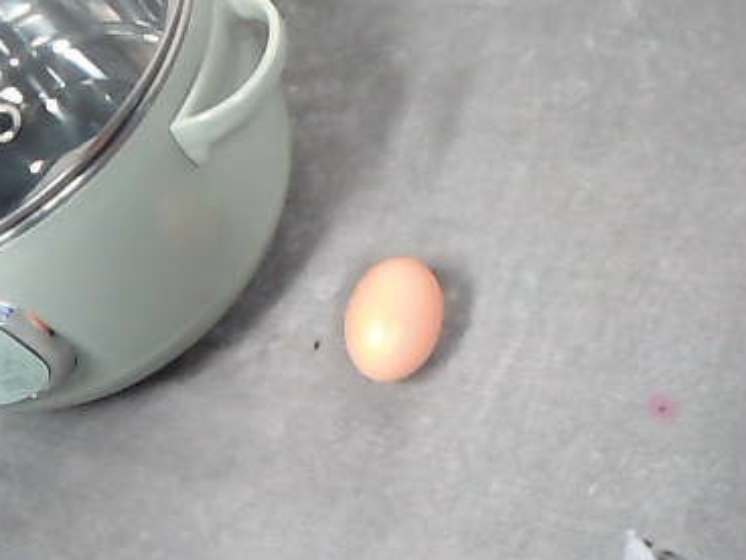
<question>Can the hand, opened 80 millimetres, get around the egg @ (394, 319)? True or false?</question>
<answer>True</answer>
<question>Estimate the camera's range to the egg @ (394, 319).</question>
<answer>About 388 millimetres</answer>
